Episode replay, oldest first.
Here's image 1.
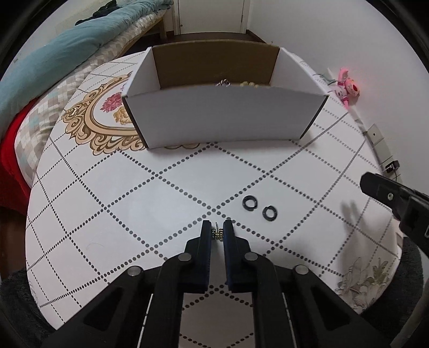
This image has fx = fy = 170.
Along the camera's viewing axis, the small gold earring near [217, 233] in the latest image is 5 inches out.
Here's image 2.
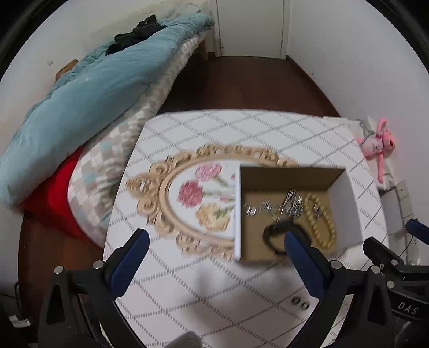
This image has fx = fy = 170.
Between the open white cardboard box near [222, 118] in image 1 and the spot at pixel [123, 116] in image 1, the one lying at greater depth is the spot at pixel [123, 116] in image 1.
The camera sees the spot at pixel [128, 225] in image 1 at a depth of 5 inches.
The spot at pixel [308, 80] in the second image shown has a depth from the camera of 50 inches.
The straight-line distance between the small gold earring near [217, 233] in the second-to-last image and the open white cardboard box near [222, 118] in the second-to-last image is 4 inches.
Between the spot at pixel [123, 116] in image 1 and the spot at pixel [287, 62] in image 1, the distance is 9 inches.
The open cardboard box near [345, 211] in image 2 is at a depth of 8 inches.
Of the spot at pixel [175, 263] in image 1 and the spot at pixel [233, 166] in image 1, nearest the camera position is the spot at pixel [175, 263] in image 1.
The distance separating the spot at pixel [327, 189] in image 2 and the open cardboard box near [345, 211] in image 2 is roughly 3 inches.
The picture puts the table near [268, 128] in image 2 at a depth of 14 inches.
